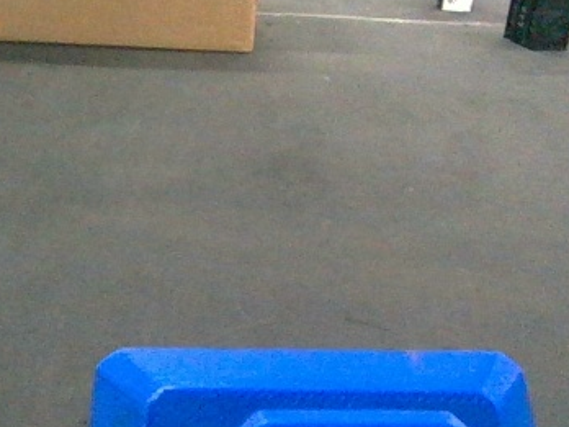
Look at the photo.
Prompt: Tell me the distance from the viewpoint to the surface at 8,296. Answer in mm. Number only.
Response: 477

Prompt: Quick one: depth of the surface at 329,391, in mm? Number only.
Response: 67

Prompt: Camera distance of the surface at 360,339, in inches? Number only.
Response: 18.2

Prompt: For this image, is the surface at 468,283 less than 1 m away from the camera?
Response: yes

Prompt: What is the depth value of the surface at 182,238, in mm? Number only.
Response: 575

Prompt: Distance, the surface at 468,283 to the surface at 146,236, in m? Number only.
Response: 0.273

